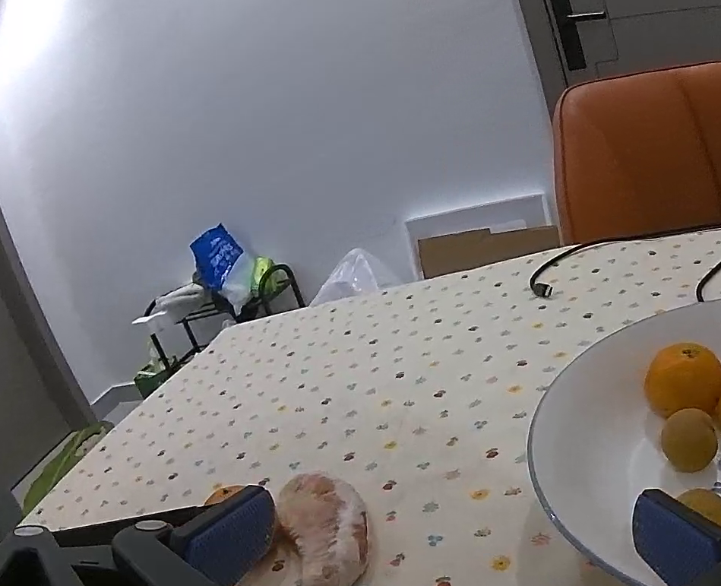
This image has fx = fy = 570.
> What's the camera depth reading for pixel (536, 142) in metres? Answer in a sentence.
It's roughly 1.61m from the lens.
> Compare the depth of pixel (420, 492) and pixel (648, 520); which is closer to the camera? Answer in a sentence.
Pixel (648, 520) is closer to the camera.
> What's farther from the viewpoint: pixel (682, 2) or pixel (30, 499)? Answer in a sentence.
My answer is pixel (30, 499).
